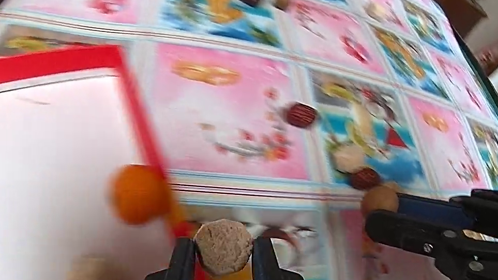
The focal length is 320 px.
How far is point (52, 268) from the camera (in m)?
0.15
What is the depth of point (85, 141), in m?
0.19
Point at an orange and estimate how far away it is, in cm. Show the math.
Position in the image: (141, 196)
Edge pixels: (128, 165), (150, 220)
Apparent size = sqrt((150 - 128)^2 + (220 - 165)^2) = 59 px
Real size ≈ 3.2 cm
Depth = focal length * real size / apparent size = 320 * 3.2 / 59 = 17.4 cm
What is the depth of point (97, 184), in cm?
18.2
